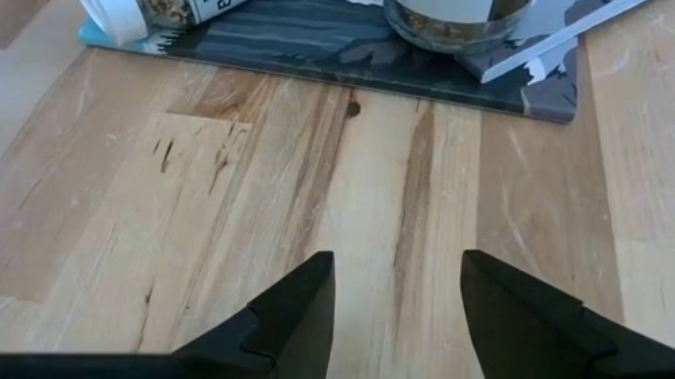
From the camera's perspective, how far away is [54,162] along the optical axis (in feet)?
0.554

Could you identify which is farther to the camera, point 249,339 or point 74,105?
point 74,105

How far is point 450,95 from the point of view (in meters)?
0.170

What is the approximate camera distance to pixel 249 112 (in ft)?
0.581

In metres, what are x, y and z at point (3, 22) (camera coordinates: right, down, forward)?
(-0.166, -0.083, 0.221)

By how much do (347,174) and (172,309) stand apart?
7.3cm

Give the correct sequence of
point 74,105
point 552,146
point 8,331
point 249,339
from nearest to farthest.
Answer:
point 249,339 → point 8,331 → point 552,146 → point 74,105

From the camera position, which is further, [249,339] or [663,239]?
[663,239]

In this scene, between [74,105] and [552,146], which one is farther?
[74,105]

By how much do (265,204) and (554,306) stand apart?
10.2 cm

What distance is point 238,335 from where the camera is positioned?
0.065 metres

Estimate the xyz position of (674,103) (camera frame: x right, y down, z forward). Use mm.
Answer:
(131, -34, 166)

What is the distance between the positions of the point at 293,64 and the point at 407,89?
0.048m

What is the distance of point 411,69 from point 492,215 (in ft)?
0.224

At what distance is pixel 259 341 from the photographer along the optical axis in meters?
0.063

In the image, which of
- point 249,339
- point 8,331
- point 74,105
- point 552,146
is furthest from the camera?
point 74,105

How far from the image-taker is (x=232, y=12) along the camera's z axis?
20.1 centimetres

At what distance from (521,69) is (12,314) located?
19.6 centimetres

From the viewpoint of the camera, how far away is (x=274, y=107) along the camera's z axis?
0.178 metres

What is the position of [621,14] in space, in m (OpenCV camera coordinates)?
(0.129, -0.080, 0.195)

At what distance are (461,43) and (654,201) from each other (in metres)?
0.087

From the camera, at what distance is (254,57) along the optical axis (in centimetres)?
18.6

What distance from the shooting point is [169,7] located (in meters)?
0.181
